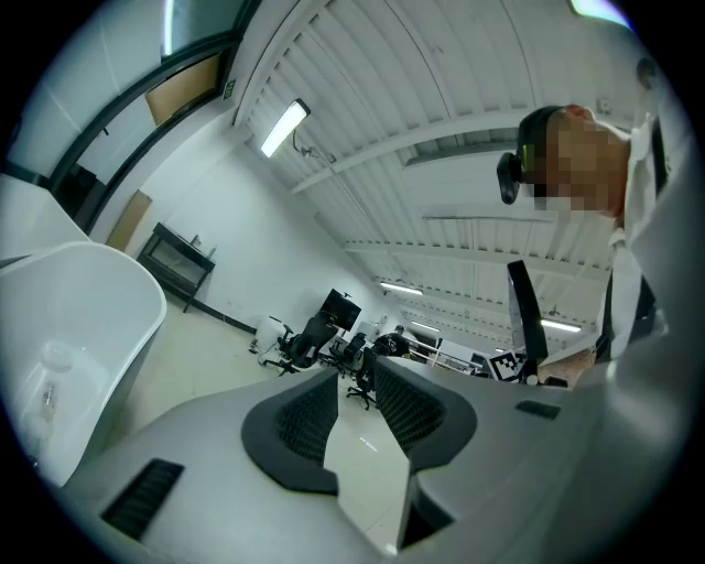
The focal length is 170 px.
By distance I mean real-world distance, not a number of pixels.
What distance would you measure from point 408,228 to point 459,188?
1.302 m

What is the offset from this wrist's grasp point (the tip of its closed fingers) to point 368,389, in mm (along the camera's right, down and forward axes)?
(229, 1765, 2351)

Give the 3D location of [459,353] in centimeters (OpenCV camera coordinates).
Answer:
(332.9, 231.3, 448.6)

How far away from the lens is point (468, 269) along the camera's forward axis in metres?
2.612

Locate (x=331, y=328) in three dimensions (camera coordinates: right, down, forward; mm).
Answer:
(-308, 654, 2154)

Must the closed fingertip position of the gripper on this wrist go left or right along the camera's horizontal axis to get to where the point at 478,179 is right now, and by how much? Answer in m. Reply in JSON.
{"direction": "right", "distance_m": 1.049}

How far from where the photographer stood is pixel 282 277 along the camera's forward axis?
3.150 meters

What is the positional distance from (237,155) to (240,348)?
3125 millimetres

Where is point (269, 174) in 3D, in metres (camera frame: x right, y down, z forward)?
(-1.549, -1.928, 2.555)

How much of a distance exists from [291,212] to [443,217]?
2676 mm

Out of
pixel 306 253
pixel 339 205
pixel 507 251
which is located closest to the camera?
pixel 507 251

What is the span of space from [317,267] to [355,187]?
192.6cm

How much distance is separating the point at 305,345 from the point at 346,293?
7.588 feet

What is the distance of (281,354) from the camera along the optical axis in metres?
2.755

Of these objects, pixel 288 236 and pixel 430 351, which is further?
pixel 430 351

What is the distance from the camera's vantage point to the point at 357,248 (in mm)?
3778

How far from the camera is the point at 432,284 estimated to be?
3.765m

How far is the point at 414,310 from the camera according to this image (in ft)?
17.329

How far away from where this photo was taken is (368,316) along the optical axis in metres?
5.304

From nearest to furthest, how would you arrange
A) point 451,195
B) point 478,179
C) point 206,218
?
point 478,179 < point 451,195 < point 206,218

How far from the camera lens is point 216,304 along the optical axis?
92.75 inches

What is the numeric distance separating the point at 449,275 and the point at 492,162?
250.5 cm

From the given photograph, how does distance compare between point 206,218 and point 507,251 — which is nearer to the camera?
point 507,251

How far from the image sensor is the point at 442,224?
6.959 feet

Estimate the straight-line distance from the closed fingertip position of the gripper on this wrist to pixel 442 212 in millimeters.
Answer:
1999

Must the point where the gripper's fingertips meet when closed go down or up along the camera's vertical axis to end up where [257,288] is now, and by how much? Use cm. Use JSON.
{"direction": "down", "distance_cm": 10.0}

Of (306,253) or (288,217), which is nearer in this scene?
(288,217)
